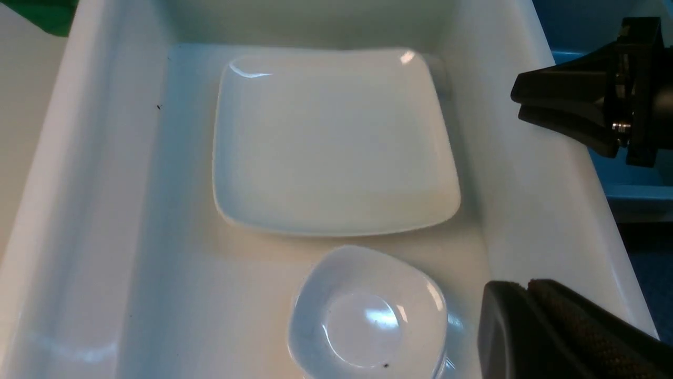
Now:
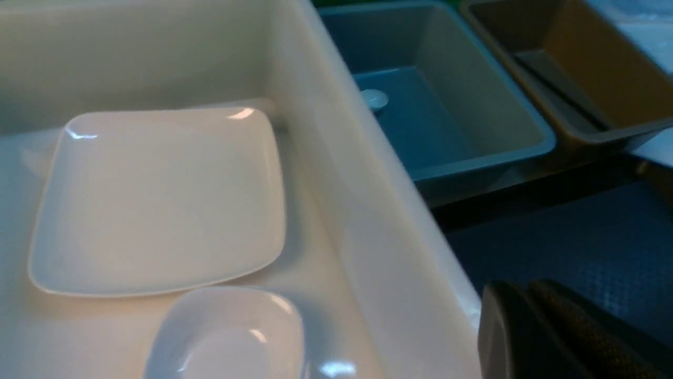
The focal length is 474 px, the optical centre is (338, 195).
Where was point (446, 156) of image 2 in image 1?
[625, 166]
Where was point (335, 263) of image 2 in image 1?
[478, 255]
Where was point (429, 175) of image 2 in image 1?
[616, 194]
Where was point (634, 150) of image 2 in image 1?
out of view
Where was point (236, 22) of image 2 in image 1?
out of view
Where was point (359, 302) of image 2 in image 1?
hidden
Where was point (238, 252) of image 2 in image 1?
[384, 216]
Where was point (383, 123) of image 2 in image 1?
hidden
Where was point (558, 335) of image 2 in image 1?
on the gripper
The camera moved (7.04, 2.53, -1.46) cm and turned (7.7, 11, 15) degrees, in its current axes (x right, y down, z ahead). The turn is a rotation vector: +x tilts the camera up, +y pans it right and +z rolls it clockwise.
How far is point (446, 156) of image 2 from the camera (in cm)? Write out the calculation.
In image 1: (625, 166)
Lens distortion: small
Corrected for the turn = (625, 166) rotated by (-7.7, -11, -15) degrees = (504, 174)
Shift in x = 504 - 446 = 58 px
Pixels from centre = 504 - 338 = 166 px
Depth = (focal length * move right - pixels from centre * move ahead) / shift = (474 * 7.04 - 166 * (-1.46)) / 58 = (3336.96 - (-242.36)) / 58 = 3579.32 / 58 = 61.7 cm
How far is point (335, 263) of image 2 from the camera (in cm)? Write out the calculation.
In image 1: (478, 255)
Lens distortion: small
Corrected for the turn = (478, 255) rotated by (-7.7, -11, -15) degrees = (405, 291)
Shift in x = 405 - 335 = 70 px
Pixels from centre = 405 - 338 = 67 px
Depth = (focal length * move right - pixels from centre * move ahead) / shift = (474 * 7.04 - 67 * (-1.46)) / 70 = (3336.96 - (-97.82)) / 70 = 3434.78 / 70 = 49.1 cm
